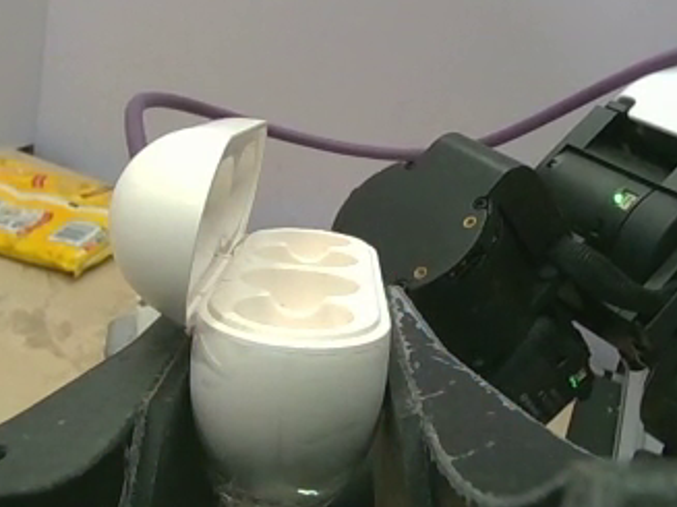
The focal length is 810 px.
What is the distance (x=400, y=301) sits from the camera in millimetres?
135

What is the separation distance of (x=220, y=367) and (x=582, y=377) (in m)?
0.228

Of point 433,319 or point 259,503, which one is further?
point 433,319

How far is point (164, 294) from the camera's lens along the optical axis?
0.350 ft

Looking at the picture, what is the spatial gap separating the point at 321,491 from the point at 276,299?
2.7cm

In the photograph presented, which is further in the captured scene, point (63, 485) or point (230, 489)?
point (230, 489)

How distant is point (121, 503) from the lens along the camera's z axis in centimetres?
6.9

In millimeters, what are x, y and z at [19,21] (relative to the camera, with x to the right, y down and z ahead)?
(-367, -267, 908)

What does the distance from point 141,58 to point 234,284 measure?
0.850 m

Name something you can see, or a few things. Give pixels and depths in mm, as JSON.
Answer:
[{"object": "charging case", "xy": [286, 348], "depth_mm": 100}]

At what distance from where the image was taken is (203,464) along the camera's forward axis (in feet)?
0.357

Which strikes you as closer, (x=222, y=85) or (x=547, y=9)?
(x=547, y=9)

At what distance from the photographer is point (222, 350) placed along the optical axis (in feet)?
0.336

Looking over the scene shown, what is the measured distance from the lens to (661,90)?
1.081ft

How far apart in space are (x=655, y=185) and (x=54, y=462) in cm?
27.4

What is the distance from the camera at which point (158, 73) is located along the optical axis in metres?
0.904

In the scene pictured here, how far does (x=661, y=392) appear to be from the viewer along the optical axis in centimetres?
47.0

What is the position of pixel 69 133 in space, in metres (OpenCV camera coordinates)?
(-0.329, -0.148, 0.980)
